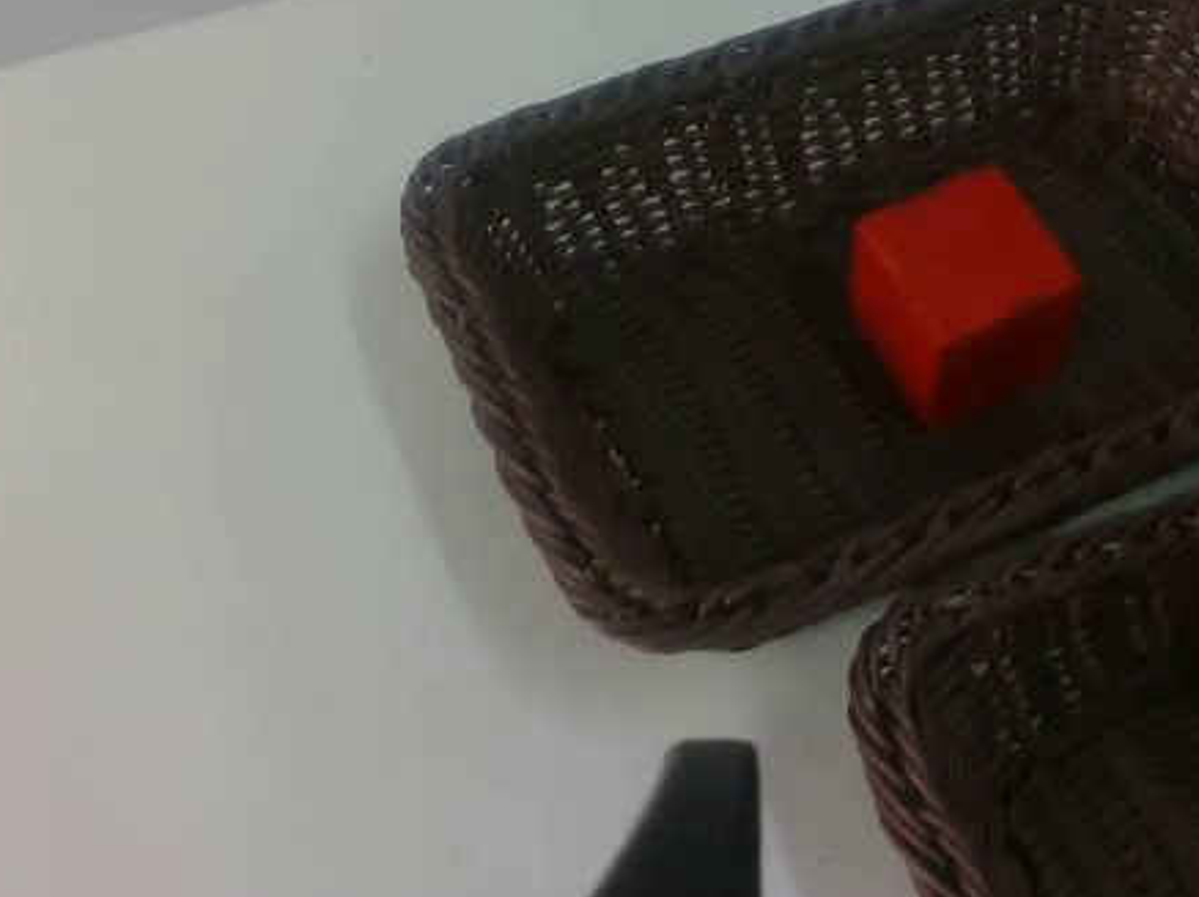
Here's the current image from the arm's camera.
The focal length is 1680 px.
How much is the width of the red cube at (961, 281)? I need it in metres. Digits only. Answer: 0.064
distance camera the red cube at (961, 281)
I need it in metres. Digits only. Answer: 0.483
